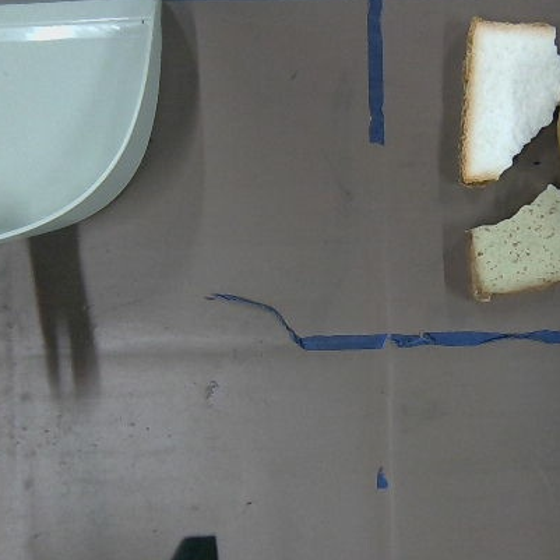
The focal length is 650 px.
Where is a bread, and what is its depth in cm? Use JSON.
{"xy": [517, 71], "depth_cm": 42.4}
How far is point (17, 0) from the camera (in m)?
0.437
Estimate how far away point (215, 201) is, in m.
0.441
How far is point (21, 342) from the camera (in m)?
0.441
